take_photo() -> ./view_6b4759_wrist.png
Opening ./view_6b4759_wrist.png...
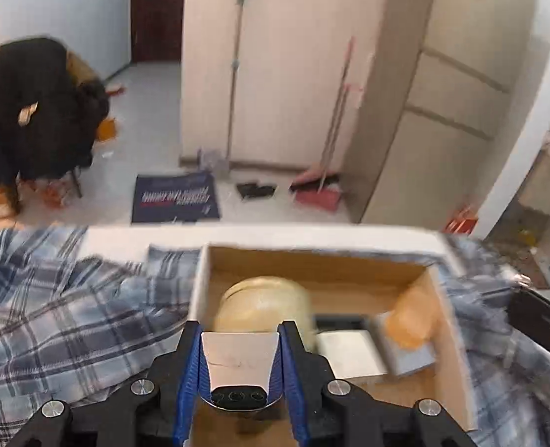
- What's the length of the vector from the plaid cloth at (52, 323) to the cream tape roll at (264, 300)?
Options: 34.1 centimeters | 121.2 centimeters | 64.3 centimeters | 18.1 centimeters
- 18.1 centimeters
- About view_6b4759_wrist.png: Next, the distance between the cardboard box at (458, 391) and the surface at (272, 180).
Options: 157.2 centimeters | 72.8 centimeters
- 157.2 centimeters
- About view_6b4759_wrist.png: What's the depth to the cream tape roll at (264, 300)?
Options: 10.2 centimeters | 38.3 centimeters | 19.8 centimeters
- 19.8 centimeters
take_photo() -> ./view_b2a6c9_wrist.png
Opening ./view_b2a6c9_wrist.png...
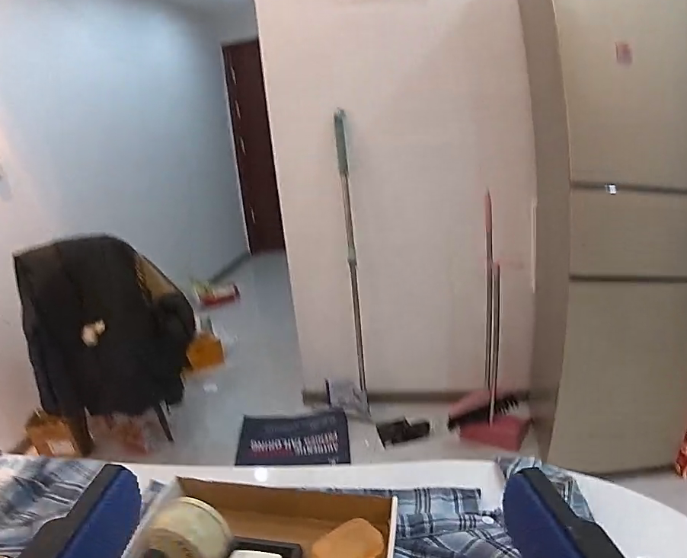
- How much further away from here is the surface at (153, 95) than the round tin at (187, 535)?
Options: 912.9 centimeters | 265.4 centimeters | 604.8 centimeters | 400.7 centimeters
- 265.4 centimeters
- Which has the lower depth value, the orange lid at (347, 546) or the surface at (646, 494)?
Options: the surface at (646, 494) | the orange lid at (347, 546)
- the orange lid at (347, 546)
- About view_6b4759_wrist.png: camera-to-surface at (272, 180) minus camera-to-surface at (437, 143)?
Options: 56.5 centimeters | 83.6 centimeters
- 56.5 centimeters
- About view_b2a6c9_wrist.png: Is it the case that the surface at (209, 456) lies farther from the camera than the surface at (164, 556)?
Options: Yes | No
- Yes
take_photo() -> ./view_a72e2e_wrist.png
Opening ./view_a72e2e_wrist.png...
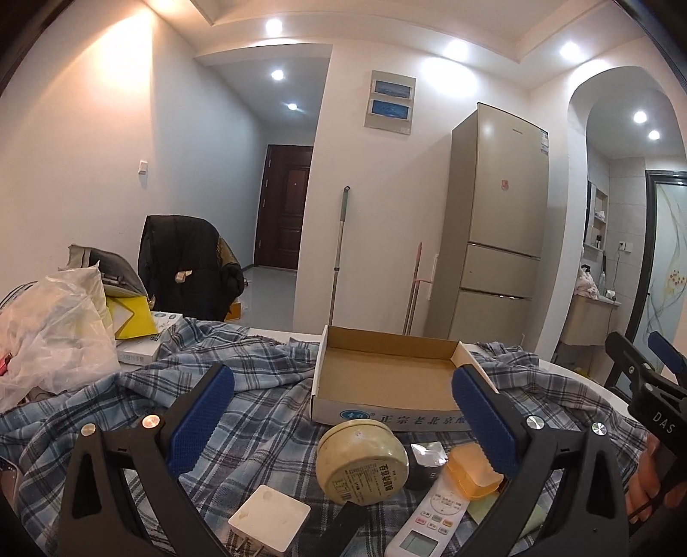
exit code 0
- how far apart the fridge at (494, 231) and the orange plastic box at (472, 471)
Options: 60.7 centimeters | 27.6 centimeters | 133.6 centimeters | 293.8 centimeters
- 133.6 centimeters
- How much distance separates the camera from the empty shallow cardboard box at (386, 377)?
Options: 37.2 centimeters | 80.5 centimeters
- 37.2 centimeters
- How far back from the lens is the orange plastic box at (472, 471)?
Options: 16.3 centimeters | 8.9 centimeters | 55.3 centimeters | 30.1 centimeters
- 16.3 centimeters
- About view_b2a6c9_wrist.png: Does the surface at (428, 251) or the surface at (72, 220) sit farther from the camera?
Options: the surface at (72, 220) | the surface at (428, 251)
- the surface at (72, 220)
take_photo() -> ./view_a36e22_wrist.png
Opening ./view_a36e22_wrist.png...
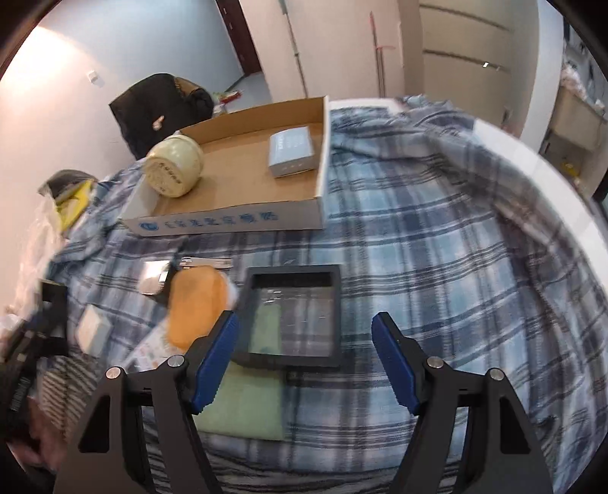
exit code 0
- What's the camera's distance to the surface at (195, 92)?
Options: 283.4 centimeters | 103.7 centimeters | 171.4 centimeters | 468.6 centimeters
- 103.7 centimeters
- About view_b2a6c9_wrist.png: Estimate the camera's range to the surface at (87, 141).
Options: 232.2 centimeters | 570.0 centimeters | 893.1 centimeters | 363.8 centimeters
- 232.2 centimeters
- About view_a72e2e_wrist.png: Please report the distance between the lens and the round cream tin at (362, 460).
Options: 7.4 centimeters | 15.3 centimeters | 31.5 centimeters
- 15.3 centimeters
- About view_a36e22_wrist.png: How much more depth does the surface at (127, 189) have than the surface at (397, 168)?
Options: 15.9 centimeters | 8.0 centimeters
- 8.0 centimeters
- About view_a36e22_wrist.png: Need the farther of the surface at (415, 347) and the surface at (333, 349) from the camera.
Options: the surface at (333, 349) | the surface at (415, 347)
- the surface at (333, 349)
